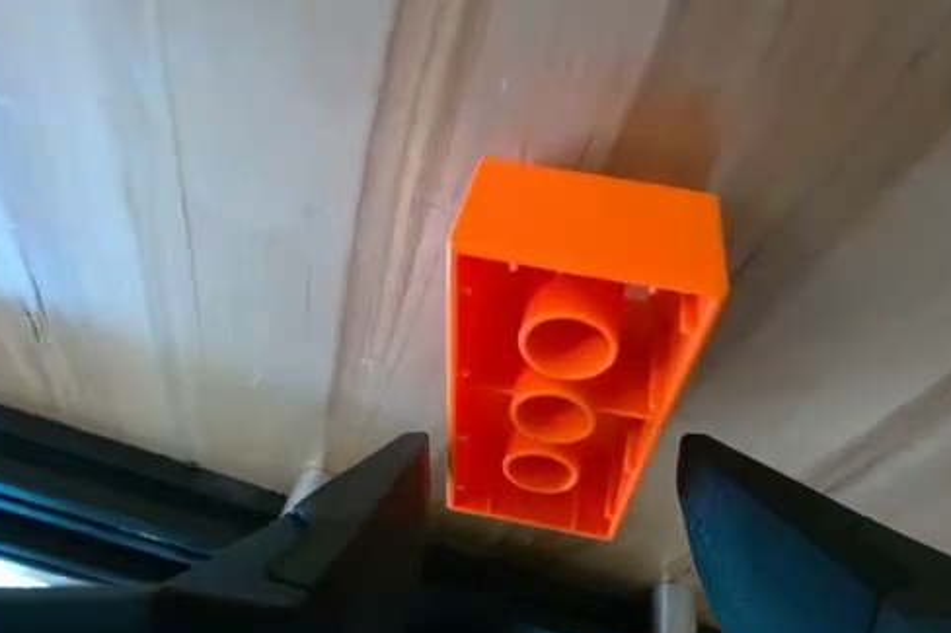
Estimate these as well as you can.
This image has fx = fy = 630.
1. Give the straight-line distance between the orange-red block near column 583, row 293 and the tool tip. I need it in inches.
1.6
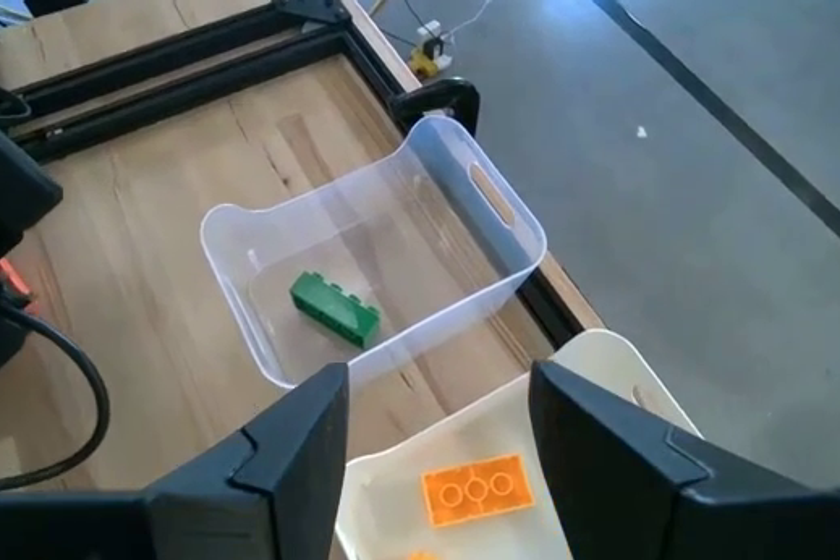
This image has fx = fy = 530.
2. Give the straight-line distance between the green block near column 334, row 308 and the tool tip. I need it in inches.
10.2
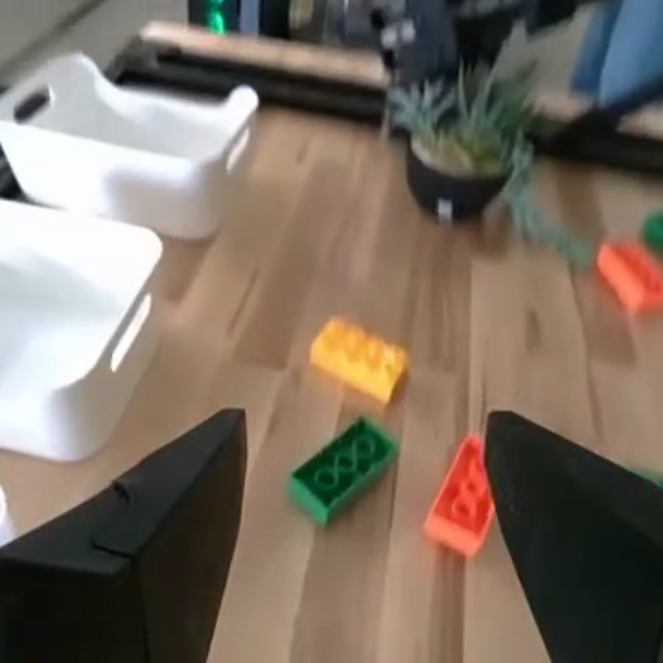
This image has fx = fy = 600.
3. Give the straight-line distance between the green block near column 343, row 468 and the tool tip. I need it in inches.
10.0
